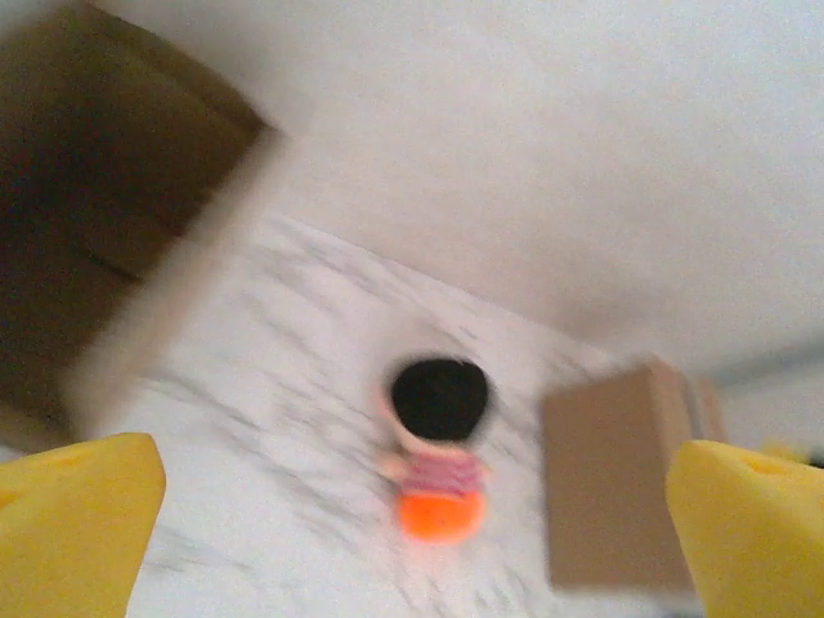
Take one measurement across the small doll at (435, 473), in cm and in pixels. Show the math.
True size: about 16.8 cm
Edges: (435, 357), (435, 542)
Apparent size = 542 - 357 = 185 px
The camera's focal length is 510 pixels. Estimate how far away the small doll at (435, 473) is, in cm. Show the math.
Distance from the camera = focal length * true size / apparent size = 510 * 16.8 / 185 = 46.3 cm
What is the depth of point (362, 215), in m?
0.553
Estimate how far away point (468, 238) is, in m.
0.577
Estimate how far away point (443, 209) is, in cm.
53.5
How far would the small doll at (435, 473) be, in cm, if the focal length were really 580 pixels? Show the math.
Distance from the camera = focal length * true size / apparent size = 580 * 16.8 / 185 = 52.7 cm
